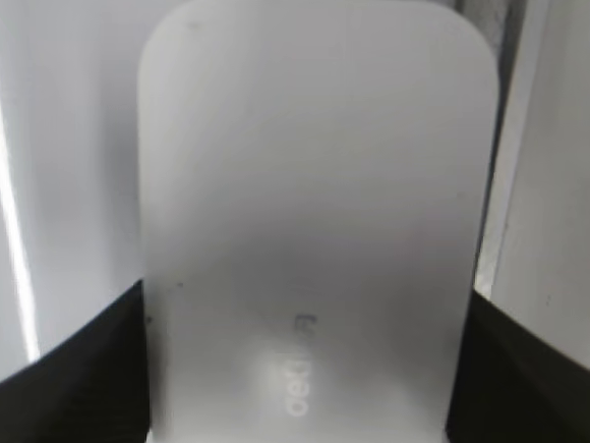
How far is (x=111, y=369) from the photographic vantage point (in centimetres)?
8.7

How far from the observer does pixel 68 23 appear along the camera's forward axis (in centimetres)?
11.9

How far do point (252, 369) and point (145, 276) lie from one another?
2.7 centimetres

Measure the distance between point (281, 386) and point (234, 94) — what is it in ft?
0.18

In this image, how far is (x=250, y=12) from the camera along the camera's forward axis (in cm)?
7.9

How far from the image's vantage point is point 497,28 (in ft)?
0.36

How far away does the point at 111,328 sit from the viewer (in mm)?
92

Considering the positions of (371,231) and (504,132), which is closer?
(371,231)

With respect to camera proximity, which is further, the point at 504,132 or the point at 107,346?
the point at 504,132

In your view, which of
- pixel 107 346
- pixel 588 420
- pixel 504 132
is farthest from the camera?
pixel 504 132

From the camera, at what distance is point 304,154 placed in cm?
8.5

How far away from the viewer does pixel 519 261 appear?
0.464ft

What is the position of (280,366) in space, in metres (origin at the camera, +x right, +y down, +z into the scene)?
(-0.003, 0.028, 0.098)

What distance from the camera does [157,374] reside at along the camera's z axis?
102 mm

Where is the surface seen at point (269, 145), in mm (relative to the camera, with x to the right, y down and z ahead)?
(-4, -13, 85)

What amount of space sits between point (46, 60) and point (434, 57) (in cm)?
9.5

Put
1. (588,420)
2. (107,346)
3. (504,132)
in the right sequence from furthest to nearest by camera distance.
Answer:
(504,132) → (107,346) → (588,420)

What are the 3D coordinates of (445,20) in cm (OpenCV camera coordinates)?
(2.4, -3.2, 7.8)

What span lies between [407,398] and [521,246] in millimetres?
62

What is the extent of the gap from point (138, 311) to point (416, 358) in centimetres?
5.5

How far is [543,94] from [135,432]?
4.73 inches

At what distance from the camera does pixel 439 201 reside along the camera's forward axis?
0.09 metres

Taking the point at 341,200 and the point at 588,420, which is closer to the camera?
the point at 588,420
